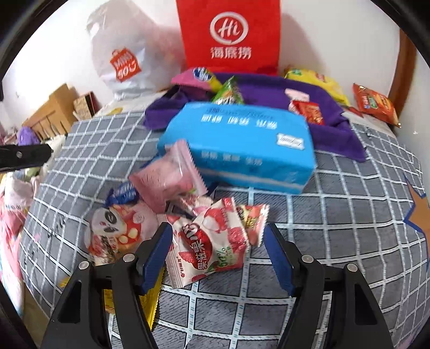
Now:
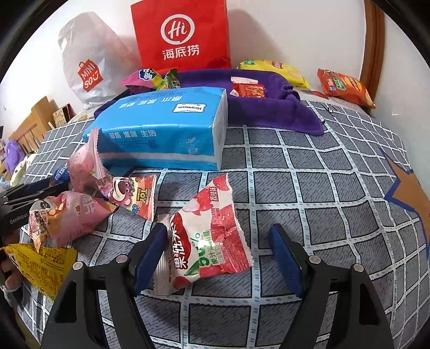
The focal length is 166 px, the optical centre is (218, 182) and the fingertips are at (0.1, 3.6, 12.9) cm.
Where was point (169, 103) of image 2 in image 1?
[267, 131]
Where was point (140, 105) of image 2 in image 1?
[231, 125]
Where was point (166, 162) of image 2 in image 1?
[255, 183]
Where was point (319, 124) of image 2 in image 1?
[363, 151]
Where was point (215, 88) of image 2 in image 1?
[298, 118]
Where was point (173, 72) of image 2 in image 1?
[235, 79]
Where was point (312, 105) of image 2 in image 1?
[354, 128]
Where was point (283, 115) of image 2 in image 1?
[339, 142]
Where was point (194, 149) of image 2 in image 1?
[291, 179]
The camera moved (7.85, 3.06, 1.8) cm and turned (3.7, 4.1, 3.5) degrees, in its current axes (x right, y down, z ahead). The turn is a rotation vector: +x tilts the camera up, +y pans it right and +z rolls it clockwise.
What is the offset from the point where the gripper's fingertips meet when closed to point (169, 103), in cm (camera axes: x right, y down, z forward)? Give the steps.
In image 1: (267, 131)
Lens distortion: too large to triangulate
Estimated depth ≈ 13.6 cm
Right of the camera ≈ -4.5 cm
Down from the camera ≈ -7.3 cm
From the fingertips = (right, down, depth) − fingertips = (-4.5, -7.3, 13.6) − (0.1, 3.6, 12.9) = (-4.6, -10.9, 0.7) cm
Is that point where the fingertips would close? no
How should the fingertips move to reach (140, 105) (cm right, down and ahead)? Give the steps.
In image 1: (231, 125)
Lens distortion: too large to triangulate
Estimated depth ≈ 14.2 cm
Right of the camera ≈ -7.9 cm
Down from the camera ≈ -7.8 cm
From the fingertips = (right, down, depth) − fingertips = (-7.9, -7.8, 14.2) − (0.1, 3.6, 12.9) = (-8.0, -11.4, 1.3) cm
Is that point where the fingertips would close? no
